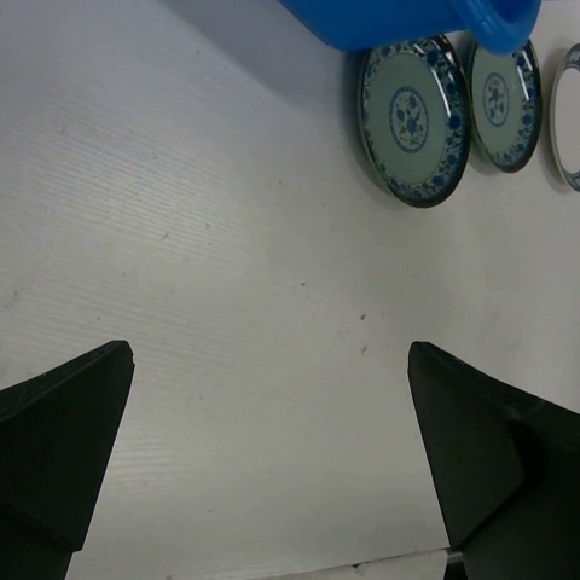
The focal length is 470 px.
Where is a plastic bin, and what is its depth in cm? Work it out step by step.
Position in the image: (352, 24)
Opposite edges: (308, 27), (532, 27)
Size in the image = 532 - 308 = 224 px
Real size ≈ 13.7 cm
Depth = focal length * real size / size in the image = 470 * 13.7 / 224 = 28.7 cm
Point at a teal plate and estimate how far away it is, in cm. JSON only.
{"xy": [506, 102], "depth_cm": 49.2}
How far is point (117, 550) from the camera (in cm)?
26.0
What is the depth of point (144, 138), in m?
0.254
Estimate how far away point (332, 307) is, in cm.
35.4
